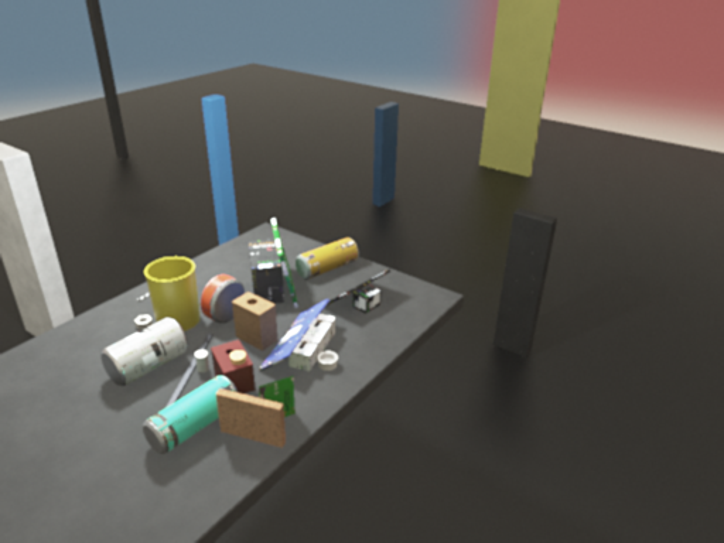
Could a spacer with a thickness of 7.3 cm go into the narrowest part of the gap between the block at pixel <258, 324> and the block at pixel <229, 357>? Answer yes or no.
No
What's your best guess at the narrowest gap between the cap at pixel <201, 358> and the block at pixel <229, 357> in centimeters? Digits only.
1.5
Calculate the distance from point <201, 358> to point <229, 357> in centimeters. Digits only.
6.4
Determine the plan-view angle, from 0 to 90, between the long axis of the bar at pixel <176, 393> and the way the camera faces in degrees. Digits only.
6
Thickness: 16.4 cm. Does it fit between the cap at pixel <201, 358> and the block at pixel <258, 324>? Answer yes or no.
No
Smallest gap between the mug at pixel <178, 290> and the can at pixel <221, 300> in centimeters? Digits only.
1.0
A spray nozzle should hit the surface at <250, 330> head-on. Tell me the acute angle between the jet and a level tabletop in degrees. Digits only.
0
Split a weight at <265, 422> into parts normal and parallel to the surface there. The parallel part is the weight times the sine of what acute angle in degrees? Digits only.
90
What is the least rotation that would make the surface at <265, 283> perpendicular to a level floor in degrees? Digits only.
0
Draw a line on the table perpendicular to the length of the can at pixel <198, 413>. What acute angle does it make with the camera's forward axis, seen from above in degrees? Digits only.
50
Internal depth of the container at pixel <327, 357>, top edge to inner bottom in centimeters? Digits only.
1.2
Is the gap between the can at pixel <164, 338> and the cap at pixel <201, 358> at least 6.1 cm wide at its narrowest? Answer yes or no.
No
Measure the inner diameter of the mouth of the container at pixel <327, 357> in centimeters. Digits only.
2.7
